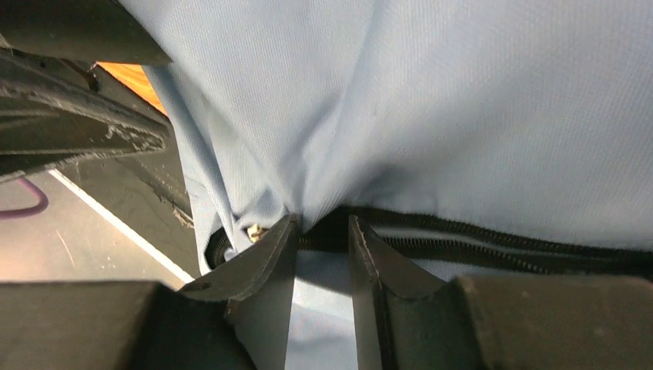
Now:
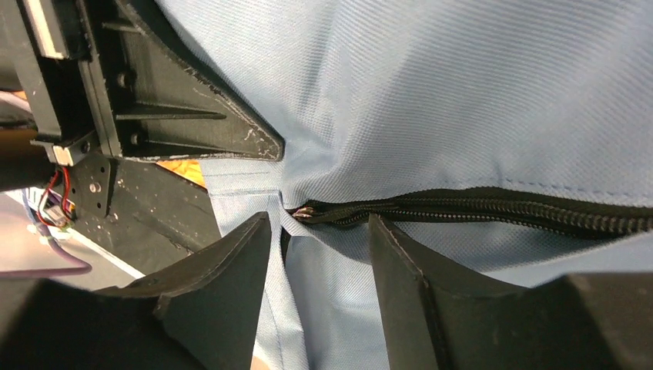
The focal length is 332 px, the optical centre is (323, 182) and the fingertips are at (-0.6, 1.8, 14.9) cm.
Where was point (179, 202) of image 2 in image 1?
[172, 152]
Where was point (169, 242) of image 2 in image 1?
[152, 192]
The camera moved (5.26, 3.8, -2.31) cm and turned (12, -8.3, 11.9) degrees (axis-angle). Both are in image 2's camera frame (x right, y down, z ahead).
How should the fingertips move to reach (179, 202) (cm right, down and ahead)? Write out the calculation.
Same point in image 1: (172, 152)
Lens distortion: small
Without the rotation = (172, 152) rotated by (-12, 8.3, -11.9) degrees = (230, 247)
Parallax in x = 230 − 179 = 51 px
Pixels from centre = 230 − 323 = -93 px
Depth = (focal length × move right − pixels from centre × move ahead) / parallax = (332 × 5.26 − (-93) × (-2.31)) / 51 = (1746.32 − 214.83) / 51 = 1531.49 / 51 = 30.0 cm
Right of the camera = (x − centre x) × depth / focal length = (179 − 323) × 30.0 / 332 = -13.0 cm
Down from the camera = (y − centre y) × depth / focal length = (202 − 182) × 30.0 / 332 = 1.8 cm
Offset = (right, down, depth) − fingertips = (-13.0, 1.8, 30.0) − (-0.6, 1.8, 14.9) = (-12.4, 0.0, 15.1) cm
If I closed now, would that point be between the fingertips? no
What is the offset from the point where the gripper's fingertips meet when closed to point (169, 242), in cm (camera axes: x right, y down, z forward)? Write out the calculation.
Same point in image 1: (152, 192)
Lens distortion: small
Without the rotation = (152, 192) rotated by (-12, 8.3, -11.9) degrees = (216, 290)
Parallax in y = 290 − 242 = 48 px
Pixels from centre = 290 − 182 = 108 px
Depth = (focal length × move down − pixels from centre × move ahead) / parallax = (332 × 3.8 − 108 × (-2.31)) / 48 = (1261.6 − (-249.48)) / 48 = 1511.08 / 48 = 31.5 cm
Right of the camera ≈ -14.8 cm
Down from the camera ≈ 5.7 cm
Offset = (right, down, depth) − fingertips = (-14.8, 5.7, 31.5) − (-0.6, 1.8, 14.9) = (-14.2, 3.9, 16.6) cm
If I closed now, would that point be between the fingertips? no
